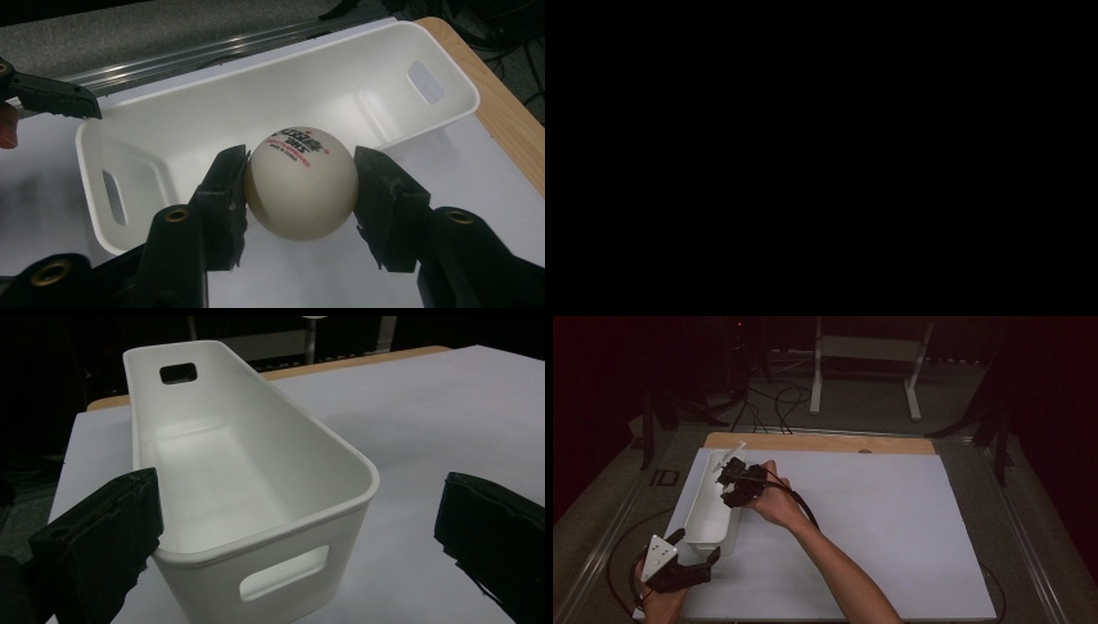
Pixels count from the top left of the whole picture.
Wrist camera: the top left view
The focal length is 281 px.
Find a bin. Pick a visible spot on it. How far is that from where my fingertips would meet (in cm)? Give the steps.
Where the fingertips would meet: pixel (294, 169), depth ~ 11.2 cm
Bin: pixel (193, 116), depth ~ 22.5 cm
Forward = object depth - fingertip depth = 22.5 - 11.2 = 11.3 cm
Right of the fingertips ~ -7.2 cm
Down from the fingertips ~ -3.7 cm
Straight-line distance = sqrt(forward**2 + right**2 + down**2) = sqrt(11.3**2 + (-7.2)**2 + (-3.7)**2) = 13.9 cm
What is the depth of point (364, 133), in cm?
29.7
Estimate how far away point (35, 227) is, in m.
0.240
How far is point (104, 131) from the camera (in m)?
0.190
